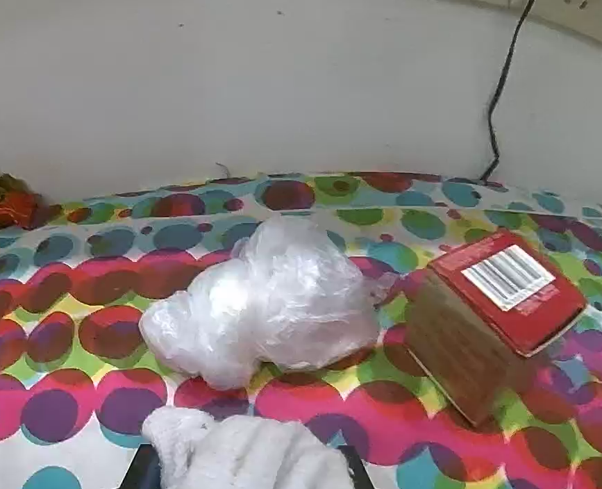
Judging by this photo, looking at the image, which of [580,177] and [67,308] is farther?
[580,177]

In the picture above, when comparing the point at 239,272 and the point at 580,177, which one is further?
the point at 580,177

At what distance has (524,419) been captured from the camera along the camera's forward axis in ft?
0.439

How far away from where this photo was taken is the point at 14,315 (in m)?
0.165

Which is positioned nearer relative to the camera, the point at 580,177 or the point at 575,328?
the point at 575,328

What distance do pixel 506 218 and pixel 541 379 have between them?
11.3 centimetres

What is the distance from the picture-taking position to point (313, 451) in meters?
0.095

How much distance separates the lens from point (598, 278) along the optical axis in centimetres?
20.1

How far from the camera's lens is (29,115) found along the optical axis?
0.211 m

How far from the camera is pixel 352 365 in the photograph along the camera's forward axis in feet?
0.495

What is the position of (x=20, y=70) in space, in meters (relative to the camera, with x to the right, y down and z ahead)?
(-0.151, -0.111, 0.193)

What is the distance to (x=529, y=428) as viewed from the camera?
0.430ft

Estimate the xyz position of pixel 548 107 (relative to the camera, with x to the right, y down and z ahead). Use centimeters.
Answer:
(15.7, -9.6, 23.2)

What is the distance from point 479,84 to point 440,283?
15.9cm

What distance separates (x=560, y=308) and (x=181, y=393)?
13.2cm

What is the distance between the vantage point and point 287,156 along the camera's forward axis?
251 millimetres

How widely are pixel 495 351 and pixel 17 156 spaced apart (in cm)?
27.3

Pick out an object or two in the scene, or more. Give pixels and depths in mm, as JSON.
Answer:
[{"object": "wall", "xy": [144, 50], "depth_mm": 202}, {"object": "box", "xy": [494, 326], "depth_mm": 111}, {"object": "plastic bag", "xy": [264, 312], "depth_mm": 127}]
